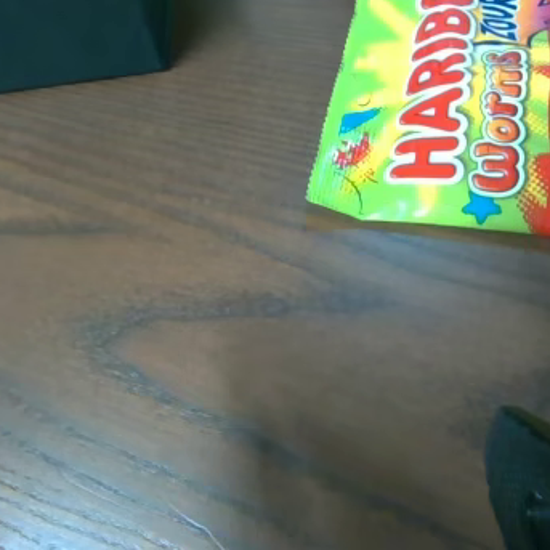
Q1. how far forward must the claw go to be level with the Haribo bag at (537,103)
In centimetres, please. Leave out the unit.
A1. 12.2

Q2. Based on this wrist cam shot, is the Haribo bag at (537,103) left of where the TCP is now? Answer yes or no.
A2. no

